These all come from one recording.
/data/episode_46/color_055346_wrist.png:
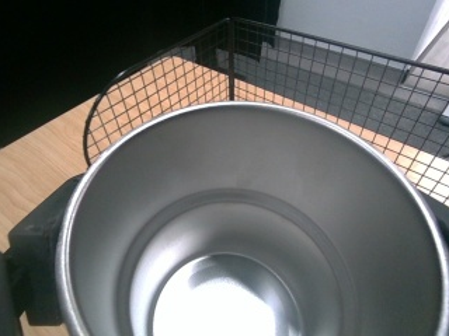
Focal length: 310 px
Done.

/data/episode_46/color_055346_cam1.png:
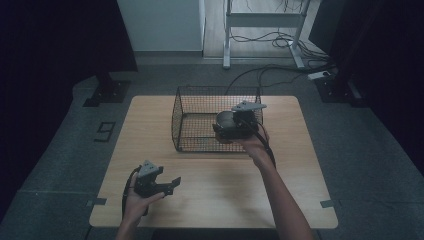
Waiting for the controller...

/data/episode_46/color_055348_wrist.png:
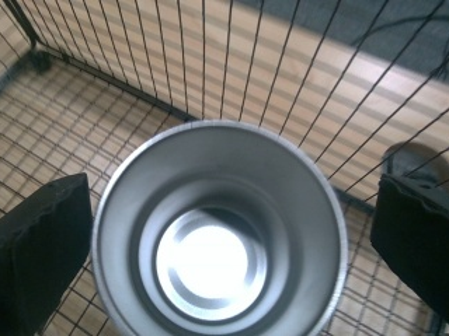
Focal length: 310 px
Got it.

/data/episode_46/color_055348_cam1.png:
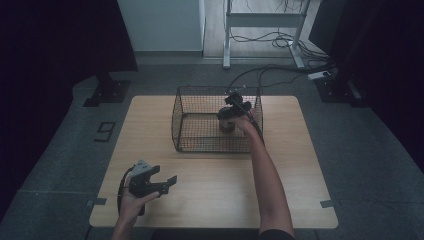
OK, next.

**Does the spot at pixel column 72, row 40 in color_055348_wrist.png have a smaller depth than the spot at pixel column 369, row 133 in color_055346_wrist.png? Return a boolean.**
true

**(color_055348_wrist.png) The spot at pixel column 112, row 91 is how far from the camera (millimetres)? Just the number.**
221

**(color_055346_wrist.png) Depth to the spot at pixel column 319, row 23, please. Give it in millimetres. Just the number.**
1688

